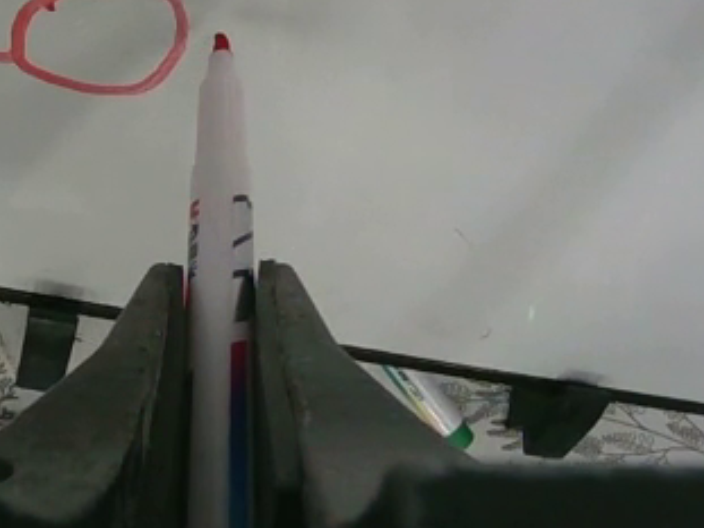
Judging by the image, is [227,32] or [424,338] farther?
[424,338]

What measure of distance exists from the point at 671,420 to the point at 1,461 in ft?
0.971

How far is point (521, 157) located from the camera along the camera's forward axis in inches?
8.74

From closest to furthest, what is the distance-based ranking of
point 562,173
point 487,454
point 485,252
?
point 562,173 → point 485,252 → point 487,454

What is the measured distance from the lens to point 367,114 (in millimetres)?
209

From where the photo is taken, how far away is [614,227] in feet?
0.800

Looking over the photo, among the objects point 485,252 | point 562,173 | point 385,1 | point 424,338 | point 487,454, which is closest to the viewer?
point 385,1

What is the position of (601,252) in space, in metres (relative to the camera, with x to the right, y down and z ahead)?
(0.060, -0.003, 0.251)

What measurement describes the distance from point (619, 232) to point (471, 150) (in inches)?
1.88

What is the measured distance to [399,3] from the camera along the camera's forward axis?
0.186m

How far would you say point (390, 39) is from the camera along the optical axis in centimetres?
19.3

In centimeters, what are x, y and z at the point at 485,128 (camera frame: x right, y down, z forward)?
(2.8, -3.0, 21.4)

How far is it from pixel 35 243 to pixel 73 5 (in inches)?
3.08

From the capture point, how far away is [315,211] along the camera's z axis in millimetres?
235

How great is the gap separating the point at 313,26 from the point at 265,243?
7.0 cm

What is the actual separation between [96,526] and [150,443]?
3.2 cm

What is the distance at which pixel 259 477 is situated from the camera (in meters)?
0.099

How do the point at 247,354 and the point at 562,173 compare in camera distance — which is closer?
the point at 247,354

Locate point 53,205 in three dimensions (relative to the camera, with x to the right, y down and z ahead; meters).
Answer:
(-0.072, -0.014, 0.229)

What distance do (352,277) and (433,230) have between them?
0.090ft

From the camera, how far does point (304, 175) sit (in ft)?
0.737

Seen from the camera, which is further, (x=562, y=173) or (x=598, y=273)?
(x=598, y=273)

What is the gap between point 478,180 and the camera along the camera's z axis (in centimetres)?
22.8
